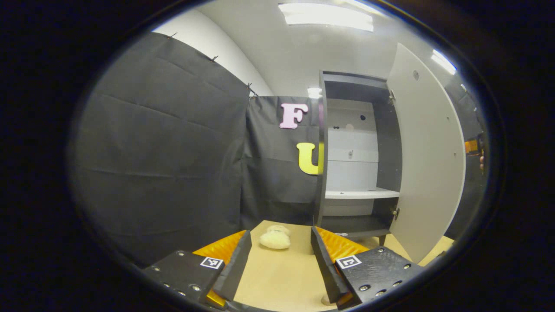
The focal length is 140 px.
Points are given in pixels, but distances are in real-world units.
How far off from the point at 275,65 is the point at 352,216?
276.5 centimetres

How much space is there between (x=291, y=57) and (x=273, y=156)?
199.1 centimetres

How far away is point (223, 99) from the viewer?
1101 millimetres

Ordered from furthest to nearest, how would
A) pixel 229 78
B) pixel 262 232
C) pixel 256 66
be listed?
pixel 256 66 → pixel 229 78 → pixel 262 232

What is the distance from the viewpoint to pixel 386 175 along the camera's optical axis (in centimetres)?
61.1

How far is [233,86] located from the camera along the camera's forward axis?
1212 mm

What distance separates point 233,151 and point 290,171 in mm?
549

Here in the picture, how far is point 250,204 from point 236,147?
614 mm

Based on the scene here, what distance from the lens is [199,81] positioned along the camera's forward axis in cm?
83.3

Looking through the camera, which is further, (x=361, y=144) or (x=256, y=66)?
(x=256, y=66)

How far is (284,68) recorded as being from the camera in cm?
210.4

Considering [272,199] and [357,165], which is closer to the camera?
[357,165]

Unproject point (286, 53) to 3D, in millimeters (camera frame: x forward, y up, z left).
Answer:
(1662, 1959, -145)

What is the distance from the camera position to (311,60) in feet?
5.682

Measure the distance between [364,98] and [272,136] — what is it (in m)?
0.909

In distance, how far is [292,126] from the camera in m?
1.369

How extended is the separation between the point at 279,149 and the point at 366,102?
0.879 meters

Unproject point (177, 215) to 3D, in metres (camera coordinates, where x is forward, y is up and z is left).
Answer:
(0.663, -0.424, 0.652)

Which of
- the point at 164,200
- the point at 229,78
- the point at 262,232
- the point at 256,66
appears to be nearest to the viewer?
the point at 164,200

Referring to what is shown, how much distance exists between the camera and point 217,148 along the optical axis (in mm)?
1034

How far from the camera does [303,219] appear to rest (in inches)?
44.02

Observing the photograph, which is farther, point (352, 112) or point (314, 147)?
point (314, 147)

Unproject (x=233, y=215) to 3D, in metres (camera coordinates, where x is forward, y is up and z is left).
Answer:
(1.098, -0.577, 0.393)
